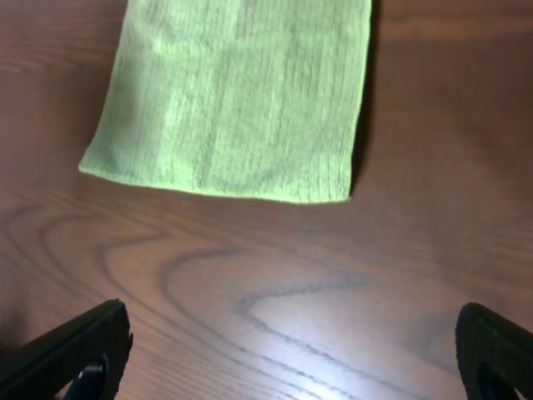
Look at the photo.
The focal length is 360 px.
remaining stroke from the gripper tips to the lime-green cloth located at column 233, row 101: 10 in.
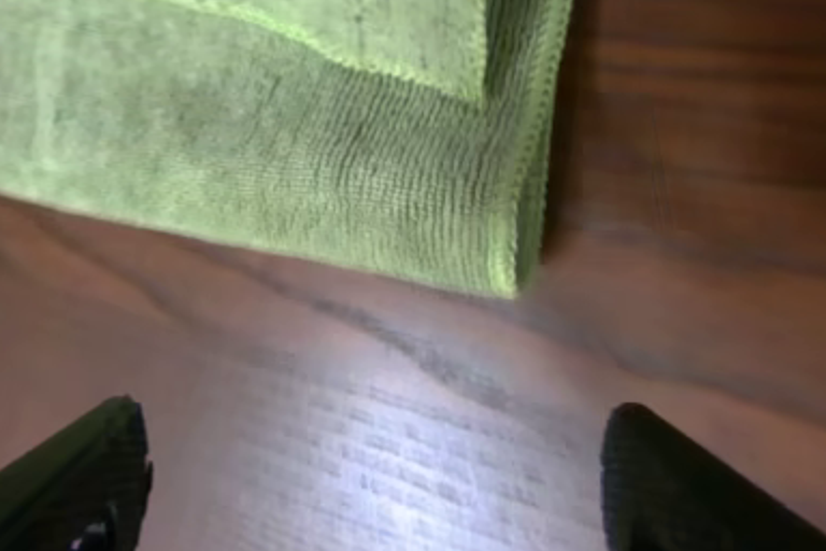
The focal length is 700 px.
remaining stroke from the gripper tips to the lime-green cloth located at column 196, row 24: 4 in.
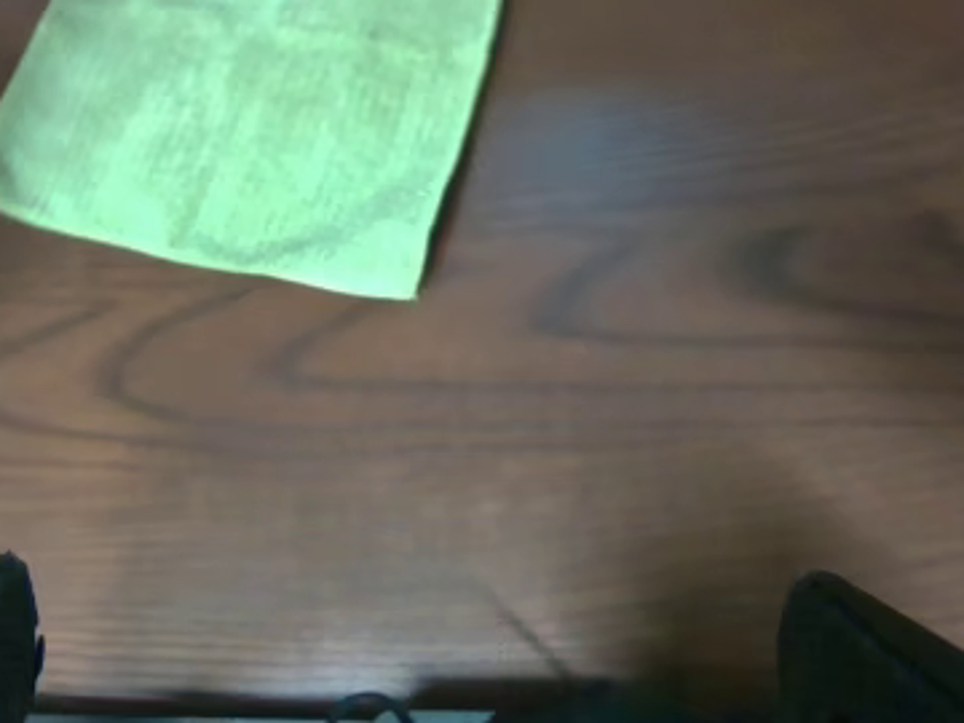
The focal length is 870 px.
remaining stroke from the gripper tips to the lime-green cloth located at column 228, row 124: 17 in.
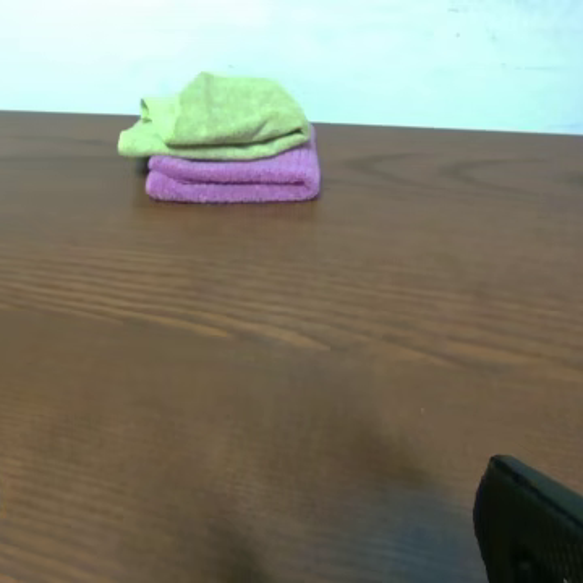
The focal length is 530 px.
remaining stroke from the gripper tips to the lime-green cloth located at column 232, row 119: 17 in.
